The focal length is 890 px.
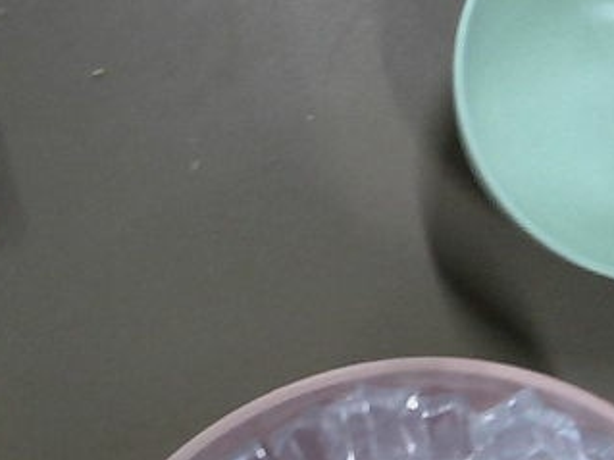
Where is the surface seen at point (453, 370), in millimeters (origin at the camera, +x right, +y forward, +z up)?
(39, 235, -37)

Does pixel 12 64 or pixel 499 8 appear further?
pixel 12 64

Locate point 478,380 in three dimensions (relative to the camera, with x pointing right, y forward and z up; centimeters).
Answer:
(4.6, 23.9, -4.0)

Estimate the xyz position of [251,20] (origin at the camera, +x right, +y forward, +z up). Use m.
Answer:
(-0.021, 0.340, 0.080)

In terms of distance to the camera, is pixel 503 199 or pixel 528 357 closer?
pixel 503 199

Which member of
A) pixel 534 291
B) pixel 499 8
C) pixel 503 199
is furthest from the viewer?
pixel 534 291

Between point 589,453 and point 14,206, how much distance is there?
0.214 meters

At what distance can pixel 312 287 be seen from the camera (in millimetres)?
329

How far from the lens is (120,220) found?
1.079 ft

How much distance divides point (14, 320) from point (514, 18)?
212mm

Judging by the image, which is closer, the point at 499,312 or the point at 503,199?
the point at 503,199

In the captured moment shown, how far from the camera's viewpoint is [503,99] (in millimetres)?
333

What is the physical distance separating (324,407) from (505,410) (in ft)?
0.167

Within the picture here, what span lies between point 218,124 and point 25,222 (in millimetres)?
78

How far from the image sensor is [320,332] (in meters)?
0.327

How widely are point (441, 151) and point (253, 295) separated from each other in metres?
0.090

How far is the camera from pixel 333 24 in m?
0.342

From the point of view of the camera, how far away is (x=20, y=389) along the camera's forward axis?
0.320m

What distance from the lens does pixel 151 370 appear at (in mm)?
323

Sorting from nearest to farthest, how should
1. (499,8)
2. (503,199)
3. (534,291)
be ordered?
(503,199) → (499,8) → (534,291)

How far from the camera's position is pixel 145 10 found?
13.34 inches

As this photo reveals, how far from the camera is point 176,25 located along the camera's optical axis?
339 millimetres

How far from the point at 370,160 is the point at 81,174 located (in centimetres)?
10.7
